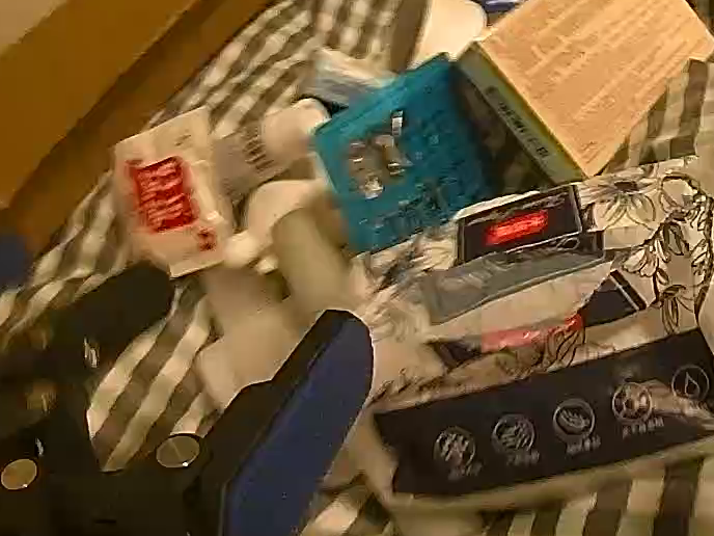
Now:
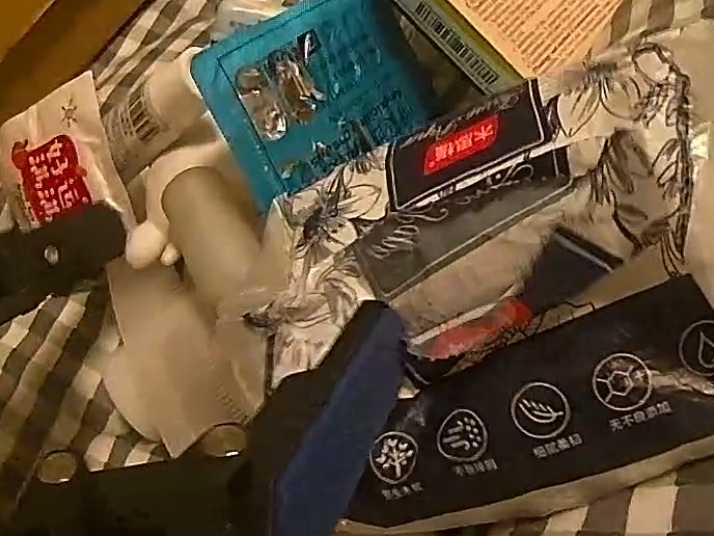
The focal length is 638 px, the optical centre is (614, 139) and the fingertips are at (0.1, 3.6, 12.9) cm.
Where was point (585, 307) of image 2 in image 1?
[611, 348]
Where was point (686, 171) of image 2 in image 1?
[710, 259]
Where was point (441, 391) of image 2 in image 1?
[495, 399]
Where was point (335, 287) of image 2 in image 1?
[400, 311]
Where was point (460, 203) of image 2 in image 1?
[515, 259]
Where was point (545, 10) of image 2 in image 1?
[593, 102]
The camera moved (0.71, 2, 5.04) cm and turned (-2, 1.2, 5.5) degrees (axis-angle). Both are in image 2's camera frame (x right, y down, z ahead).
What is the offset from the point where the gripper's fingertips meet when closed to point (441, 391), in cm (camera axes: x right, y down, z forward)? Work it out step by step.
Match in image 1: (495, 399)
Lens distortion: too large to triangulate
Depth ~ 11.2 cm
Right of the camera ~ -3.3 cm
Down from the camera ~ 4.8 cm
From the fingertips = (right, down, depth) - fingertips = (-3.3, 4.8, 11.2) - (0.1, 3.6, 12.9) = (-3.4, 1.2, -1.7) cm
Is that point where the fingertips would close? maybe
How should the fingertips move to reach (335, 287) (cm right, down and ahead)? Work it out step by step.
Match in image 1: (400, 311)
Lens distortion: too large to triangulate
Depth ~ 12.1 cm
Right of the camera ~ -5.8 cm
Down from the camera ~ 3.1 cm
From the fingertips = (right, down, depth) - fingertips = (-5.8, 3.1, 12.1) - (0.1, 3.6, 12.9) = (-5.9, -0.5, -0.8) cm
Is that point where the fingertips would close? no
